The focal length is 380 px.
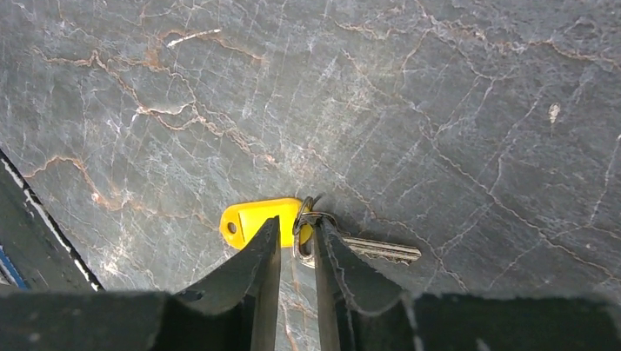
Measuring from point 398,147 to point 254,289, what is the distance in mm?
89

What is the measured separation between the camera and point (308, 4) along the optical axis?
15.6cm

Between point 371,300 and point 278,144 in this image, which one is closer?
point 371,300

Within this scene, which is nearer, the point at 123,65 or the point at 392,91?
the point at 392,91

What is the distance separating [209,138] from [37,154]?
14.6cm

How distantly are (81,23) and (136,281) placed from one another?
0.154m

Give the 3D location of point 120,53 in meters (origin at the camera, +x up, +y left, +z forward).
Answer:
(0.067, 0.104, 0.204)

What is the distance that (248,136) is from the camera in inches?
6.83

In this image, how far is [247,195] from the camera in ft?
0.579

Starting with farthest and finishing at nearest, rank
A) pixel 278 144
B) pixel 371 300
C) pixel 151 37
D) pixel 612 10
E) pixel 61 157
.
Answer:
pixel 61 157, pixel 151 37, pixel 278 144, pixel 612 10, pixel 371 300

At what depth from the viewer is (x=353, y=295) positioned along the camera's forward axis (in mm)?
73

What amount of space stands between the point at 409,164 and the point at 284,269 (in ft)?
0.241

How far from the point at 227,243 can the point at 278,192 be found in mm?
40

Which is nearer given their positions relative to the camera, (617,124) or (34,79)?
(617,124)

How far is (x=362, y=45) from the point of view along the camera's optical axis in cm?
14.8

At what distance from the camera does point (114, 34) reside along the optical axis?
8.05 inches

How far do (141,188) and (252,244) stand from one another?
0.401 feet

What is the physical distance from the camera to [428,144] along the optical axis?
141mm

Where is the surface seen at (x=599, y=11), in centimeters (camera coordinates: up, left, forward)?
(5.0, -8.8, 11.7)

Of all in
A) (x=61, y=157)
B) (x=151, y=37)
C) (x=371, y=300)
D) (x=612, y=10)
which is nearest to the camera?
(x=371, y=300)

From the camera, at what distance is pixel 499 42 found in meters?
0.129

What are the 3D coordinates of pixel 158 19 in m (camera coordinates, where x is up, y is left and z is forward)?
(0.080, 0.077, 0.190)

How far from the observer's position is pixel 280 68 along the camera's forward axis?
16.4 cm
